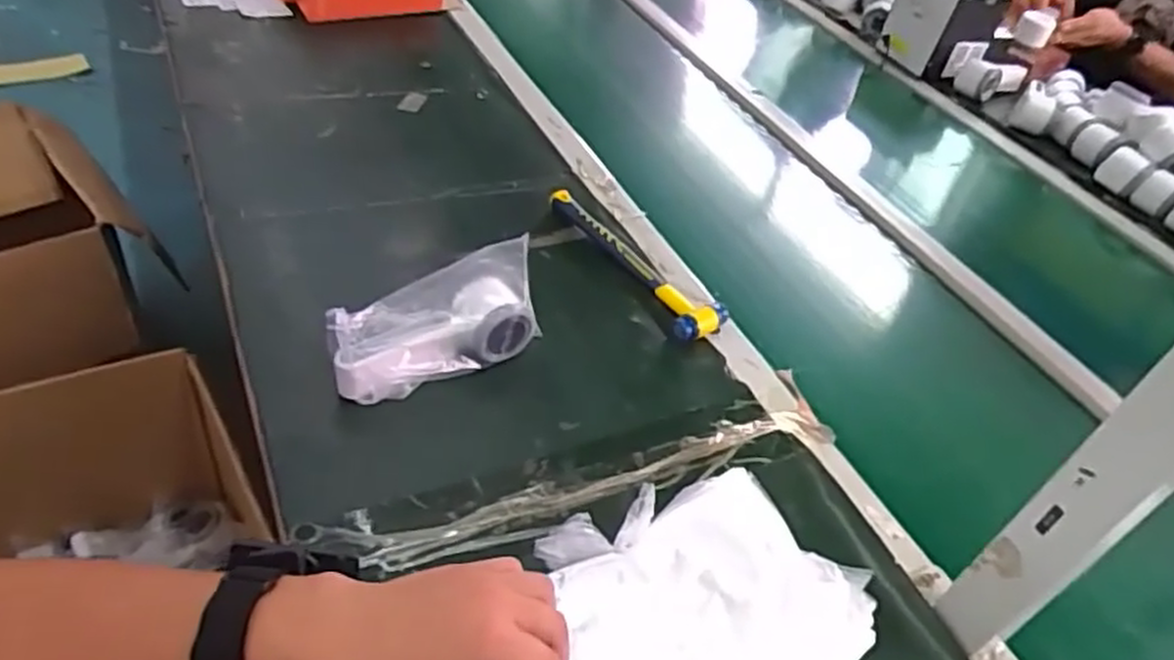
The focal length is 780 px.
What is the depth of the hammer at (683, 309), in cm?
79.3
